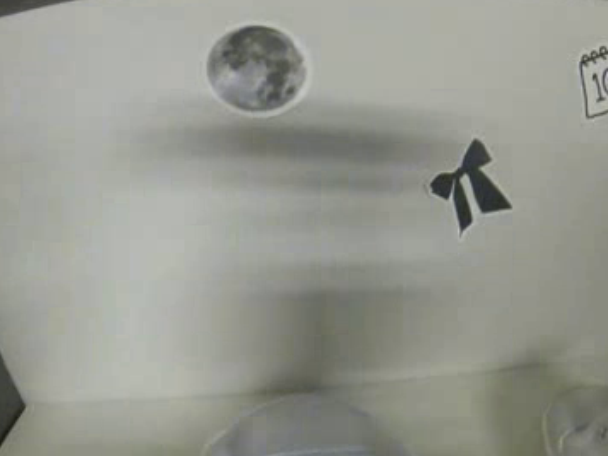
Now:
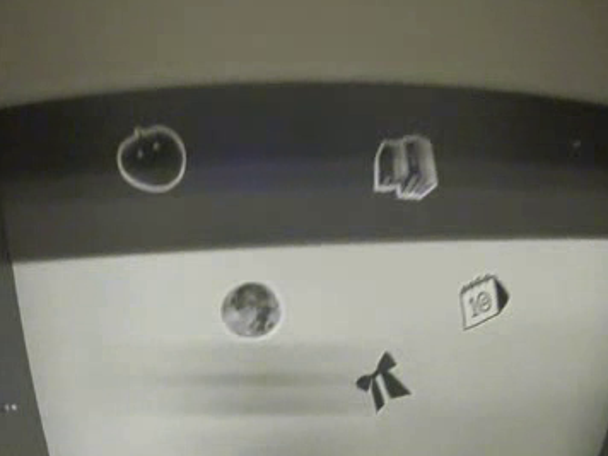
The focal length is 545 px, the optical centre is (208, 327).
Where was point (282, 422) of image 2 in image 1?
[318, 251]
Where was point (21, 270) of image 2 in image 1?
out of view
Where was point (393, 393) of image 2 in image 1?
[486, 205]
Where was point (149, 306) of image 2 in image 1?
[93, 76]
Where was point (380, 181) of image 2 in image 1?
out of view
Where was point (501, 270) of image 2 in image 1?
out of view
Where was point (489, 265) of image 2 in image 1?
out of view
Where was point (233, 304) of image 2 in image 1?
[226, 60]
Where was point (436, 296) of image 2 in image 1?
[544, 64]
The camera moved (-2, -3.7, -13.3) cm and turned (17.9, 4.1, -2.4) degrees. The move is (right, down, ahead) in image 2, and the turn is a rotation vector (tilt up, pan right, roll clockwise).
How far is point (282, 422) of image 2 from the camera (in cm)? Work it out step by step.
In image 1: (318, 251)
Lens distortion: too large to triangulate
Depth: about 38.9 cm
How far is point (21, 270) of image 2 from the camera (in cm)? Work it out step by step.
In image 1: out of view, so can't triangulate
Depth: about 34.7 cm
